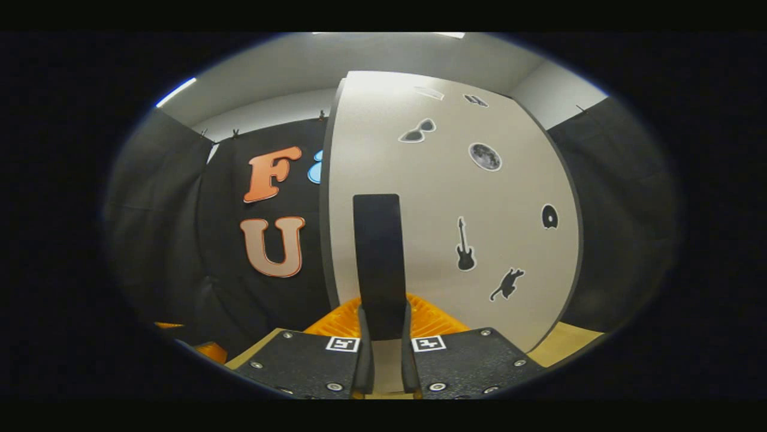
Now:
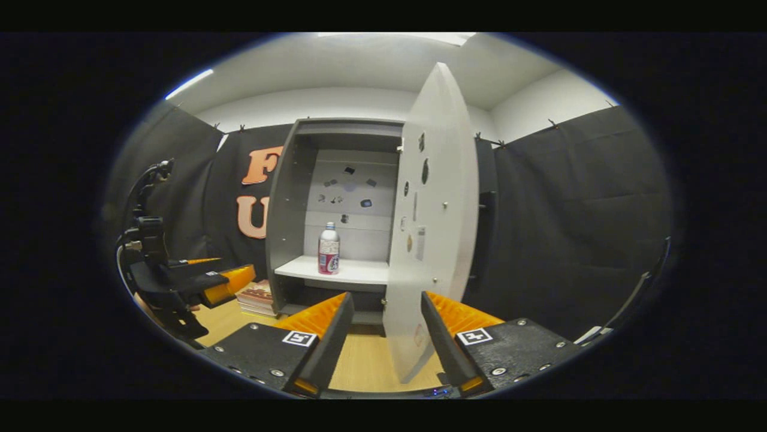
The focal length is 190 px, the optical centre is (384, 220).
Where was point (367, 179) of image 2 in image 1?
hidden
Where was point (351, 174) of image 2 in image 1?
hidden
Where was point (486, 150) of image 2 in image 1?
hidden
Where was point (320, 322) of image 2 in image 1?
on the gripper
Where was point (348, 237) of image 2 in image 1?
hidden
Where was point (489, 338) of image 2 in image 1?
on the gripper
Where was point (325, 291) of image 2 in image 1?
hidden
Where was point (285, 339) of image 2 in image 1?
on the gripper
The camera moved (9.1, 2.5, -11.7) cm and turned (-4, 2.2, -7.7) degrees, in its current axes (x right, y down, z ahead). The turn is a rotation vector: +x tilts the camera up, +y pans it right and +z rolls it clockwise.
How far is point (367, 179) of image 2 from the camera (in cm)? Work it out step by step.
In image 1: hidden, so can't triangulate
Estimated depth: about 86.4 cm
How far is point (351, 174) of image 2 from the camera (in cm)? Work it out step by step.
In image 1: hidden, so can't triangulate
Estimated depth: about 85.7 cm
